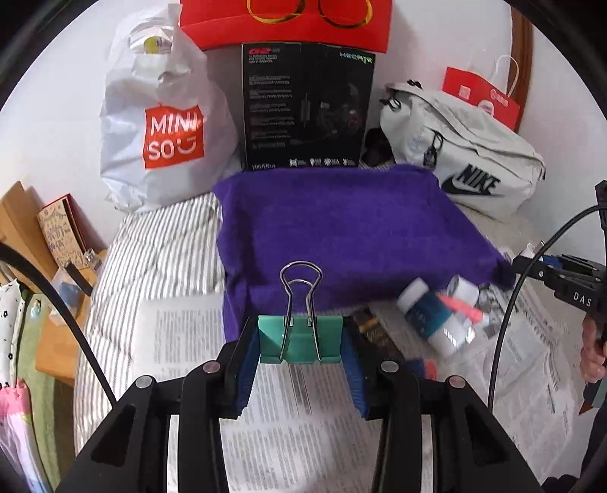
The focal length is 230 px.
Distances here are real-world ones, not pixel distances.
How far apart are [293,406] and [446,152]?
16.59 inches

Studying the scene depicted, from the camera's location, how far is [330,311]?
21.4 centimetres

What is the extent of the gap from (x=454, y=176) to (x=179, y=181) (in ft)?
1.478

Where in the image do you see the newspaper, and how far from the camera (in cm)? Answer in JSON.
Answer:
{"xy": [296, 417], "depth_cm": 15.2}

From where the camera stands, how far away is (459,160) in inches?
11.91

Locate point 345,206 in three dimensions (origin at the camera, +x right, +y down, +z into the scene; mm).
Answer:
(66, -83, 323)

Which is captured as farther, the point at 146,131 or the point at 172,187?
the point at 172,187

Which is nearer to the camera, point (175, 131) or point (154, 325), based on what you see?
point (154, 325)

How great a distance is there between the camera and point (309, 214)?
1.001 ft

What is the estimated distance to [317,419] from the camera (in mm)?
150

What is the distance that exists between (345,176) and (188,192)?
0.792 ft

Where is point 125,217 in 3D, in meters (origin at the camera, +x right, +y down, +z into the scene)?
(-0.295, -0.077, 0.308)

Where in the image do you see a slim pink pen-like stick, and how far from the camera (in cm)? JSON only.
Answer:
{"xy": [461, 307], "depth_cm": 20.2}

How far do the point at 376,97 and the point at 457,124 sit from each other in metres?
0.182

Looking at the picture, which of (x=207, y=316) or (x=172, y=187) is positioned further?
(x=172, y=187)

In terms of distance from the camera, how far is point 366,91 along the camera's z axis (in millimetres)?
296

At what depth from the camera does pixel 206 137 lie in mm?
252

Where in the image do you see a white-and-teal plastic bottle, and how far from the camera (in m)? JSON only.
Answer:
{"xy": [432, 314], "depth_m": 0.179}

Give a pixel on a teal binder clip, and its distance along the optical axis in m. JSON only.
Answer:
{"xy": [301, 339], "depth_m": 0.108}

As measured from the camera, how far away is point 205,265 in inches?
9.82

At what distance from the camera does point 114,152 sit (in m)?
0.225
